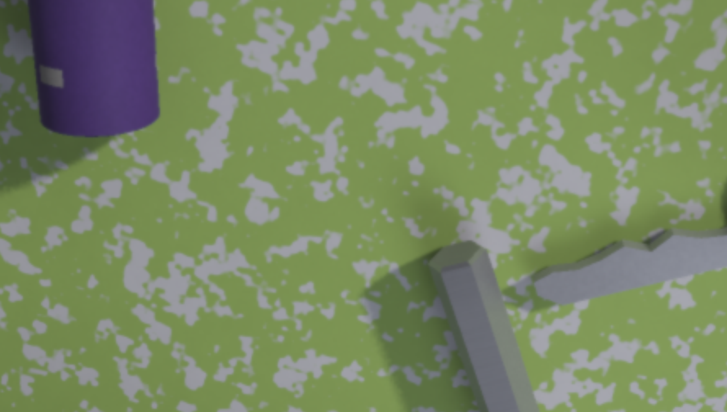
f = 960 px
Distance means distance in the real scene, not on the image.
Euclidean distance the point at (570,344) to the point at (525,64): 4 centimetres
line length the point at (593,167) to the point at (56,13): 7 centimetres
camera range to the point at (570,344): 14 centimetres
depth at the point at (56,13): 11 centimetres
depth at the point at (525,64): 12 centimetres
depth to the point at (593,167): 13 centimetres
